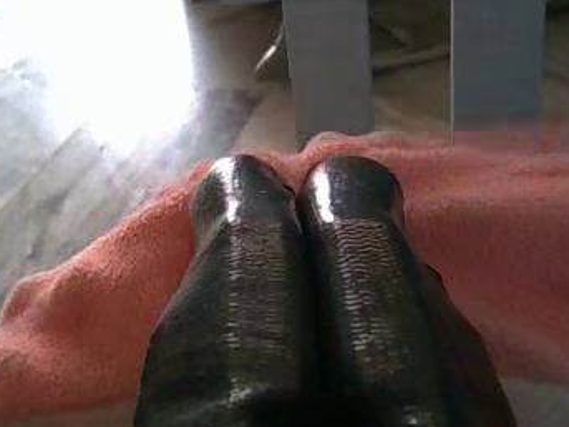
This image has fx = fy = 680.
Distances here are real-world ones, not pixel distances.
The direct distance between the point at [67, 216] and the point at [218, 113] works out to 12 in.
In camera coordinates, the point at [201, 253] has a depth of 3 in.
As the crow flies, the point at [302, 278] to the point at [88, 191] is 39 in.
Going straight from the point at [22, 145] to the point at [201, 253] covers 45 in.
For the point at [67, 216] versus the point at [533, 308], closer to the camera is the point at [533, 308].
